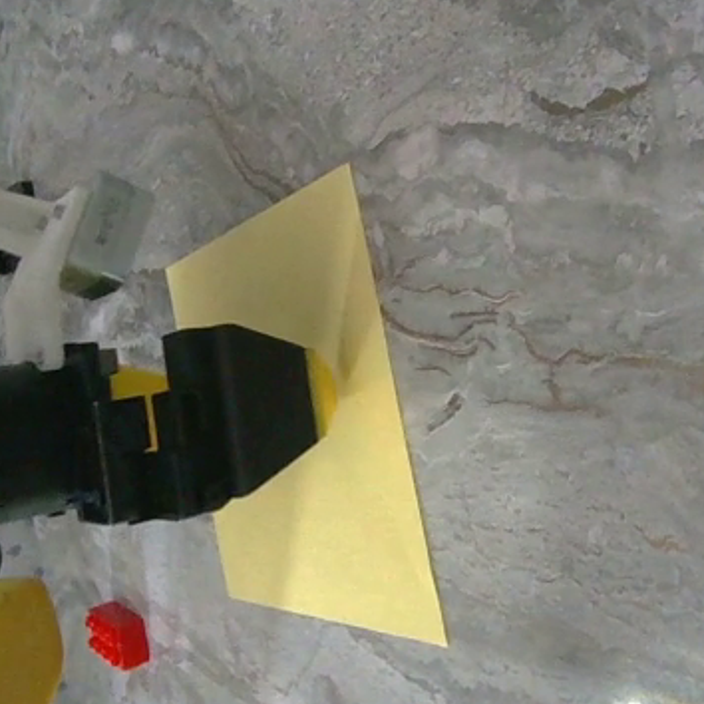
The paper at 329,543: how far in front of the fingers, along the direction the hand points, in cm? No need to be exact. Counting only the direction the gripper points, the paper at 329,543 is ahead of the jaw tips by 20 centimetres.
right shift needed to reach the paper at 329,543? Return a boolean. False
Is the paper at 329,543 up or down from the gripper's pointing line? For pointing at the paper at 329,543, the required vertical shift in the gripper's own frame is down.
